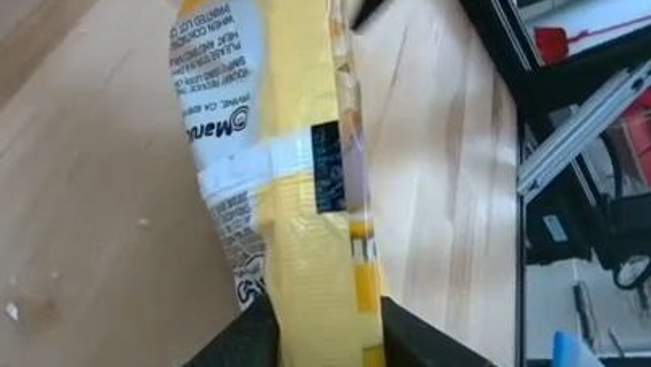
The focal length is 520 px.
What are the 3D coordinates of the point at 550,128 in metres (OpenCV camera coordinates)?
(0.208, -0.050, 0.514)

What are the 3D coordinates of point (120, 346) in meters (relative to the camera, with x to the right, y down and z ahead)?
(-0.052, 0.041, 0.126)

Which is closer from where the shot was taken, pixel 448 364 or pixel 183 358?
pixel 448 364

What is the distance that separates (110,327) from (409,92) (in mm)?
238

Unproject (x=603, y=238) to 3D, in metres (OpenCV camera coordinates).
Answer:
(0.311, 0.063, 0.614)

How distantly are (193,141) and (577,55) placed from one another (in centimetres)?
46.6

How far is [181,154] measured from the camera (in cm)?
16.1

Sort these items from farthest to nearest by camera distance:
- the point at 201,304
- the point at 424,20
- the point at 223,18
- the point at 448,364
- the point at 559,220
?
the point at 559,220, the point at 424,20, the point at 201,304, the point at 223,18, the point at 448,364

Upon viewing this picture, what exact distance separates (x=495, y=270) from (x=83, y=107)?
0.30 meters

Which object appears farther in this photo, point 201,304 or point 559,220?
point 559,220

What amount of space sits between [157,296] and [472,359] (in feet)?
0.30

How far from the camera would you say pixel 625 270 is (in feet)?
2.20

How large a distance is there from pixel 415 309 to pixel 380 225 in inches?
1.81

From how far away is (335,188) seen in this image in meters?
0.09

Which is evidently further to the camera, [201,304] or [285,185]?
[201,304]

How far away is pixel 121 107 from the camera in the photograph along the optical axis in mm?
147

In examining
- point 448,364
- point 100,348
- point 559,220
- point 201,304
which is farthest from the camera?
point 559,220

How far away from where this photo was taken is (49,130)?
0.13m

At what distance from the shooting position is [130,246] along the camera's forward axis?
0.14 metres

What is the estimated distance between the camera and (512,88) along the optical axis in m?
0.50

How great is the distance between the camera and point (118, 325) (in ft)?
0.42

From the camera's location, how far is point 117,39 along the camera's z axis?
153 millimetres

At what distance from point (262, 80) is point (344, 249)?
0.107 feet
